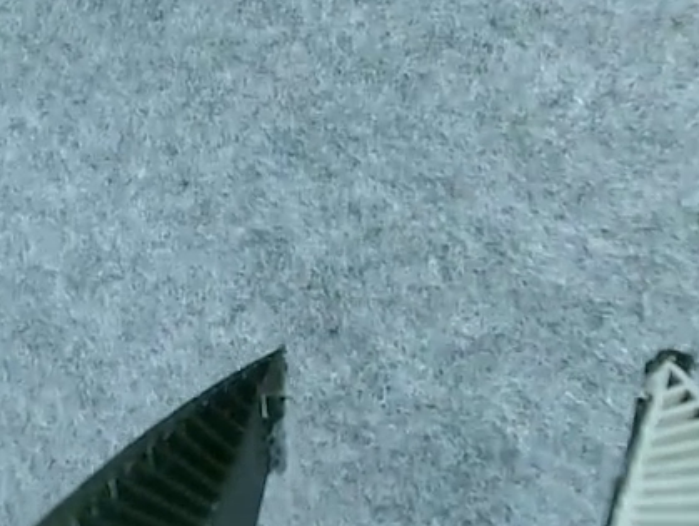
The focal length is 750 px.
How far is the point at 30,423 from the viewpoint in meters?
0.208

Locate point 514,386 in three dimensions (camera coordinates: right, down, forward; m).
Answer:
(0.037, 0.028, 0.172)

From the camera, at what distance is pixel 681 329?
16.5 centimetres

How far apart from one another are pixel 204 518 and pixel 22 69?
19.0cm

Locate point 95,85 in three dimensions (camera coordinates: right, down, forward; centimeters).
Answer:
(-7.7, -5.4, 22.6)

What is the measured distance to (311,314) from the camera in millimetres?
190

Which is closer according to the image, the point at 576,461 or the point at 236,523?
the point at 236,523

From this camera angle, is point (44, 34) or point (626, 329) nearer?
point (626, 329)

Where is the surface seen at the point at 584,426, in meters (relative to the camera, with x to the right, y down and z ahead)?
(0.051, 0.035, 0.166)

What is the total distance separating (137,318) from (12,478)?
57mm

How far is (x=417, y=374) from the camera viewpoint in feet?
0.587

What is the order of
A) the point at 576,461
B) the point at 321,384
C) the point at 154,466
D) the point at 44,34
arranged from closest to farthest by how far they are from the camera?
1. the point at 154,466
2. the point at 576,461
3. the point at 321,384
4. the point at 44,34

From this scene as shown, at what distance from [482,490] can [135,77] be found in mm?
151

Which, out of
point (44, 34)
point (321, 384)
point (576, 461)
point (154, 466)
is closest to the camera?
point (154, 466)

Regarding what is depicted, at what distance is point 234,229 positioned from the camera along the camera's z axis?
202mm

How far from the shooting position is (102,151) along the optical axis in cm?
22.0

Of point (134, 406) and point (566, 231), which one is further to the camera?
point (134, 406)

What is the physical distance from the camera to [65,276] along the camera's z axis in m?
0.215

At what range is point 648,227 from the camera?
0.562 feet

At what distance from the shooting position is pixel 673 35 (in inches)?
7.03

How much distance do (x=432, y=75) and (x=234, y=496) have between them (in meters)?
0.125

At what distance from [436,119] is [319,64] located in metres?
0.037

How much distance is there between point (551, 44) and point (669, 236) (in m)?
0.054
